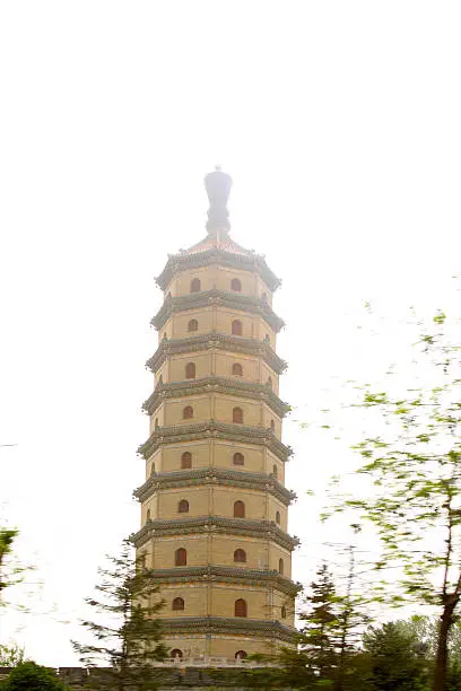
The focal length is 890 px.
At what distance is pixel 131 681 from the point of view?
1969cm

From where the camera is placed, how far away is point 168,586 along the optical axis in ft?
126

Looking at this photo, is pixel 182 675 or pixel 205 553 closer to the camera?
pixel 182 675

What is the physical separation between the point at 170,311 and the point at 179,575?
1298 cm

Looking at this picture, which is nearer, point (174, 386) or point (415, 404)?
point (415, 404)

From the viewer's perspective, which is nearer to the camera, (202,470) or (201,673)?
(201,673)

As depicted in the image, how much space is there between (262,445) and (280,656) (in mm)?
28354

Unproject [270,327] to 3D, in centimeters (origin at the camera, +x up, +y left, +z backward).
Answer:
(90, -206, -4584)

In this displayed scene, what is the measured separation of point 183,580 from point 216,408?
26.0ft

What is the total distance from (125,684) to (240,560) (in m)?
20.4

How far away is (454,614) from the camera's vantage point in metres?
12.4

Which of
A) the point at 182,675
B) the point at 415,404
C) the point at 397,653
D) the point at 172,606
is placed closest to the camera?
the point at 415,404

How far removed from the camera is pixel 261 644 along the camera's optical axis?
3753cm

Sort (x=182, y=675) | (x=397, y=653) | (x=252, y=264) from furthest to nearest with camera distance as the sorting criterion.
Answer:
(x=252, y=264) → (x=182, y=675) → (x=397, y=653)

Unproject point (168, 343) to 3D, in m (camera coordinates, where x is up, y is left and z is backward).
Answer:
(0.08, 2.97, -43.03)

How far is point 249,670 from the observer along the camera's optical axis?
42.7 feet

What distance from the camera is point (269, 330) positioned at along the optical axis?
150 feet

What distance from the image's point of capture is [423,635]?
65438 mm

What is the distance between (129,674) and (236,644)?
60.1 ft

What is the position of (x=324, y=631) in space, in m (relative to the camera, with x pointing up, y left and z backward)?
(-4.59, -1.51, -14.29)

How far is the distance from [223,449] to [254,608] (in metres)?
7.07

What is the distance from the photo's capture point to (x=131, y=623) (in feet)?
71.7

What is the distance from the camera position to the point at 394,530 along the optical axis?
12.1m
